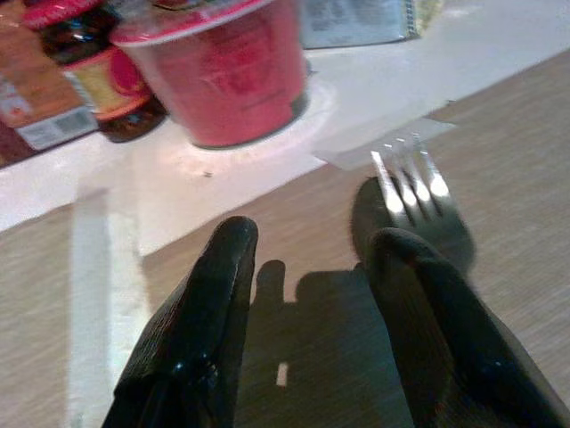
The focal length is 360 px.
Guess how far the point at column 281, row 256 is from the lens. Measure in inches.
6.7 inches

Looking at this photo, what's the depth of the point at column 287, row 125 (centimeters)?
25.8 centimeters

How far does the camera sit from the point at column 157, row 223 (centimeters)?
22.1 centimeters

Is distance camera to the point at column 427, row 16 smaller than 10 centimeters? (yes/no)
no

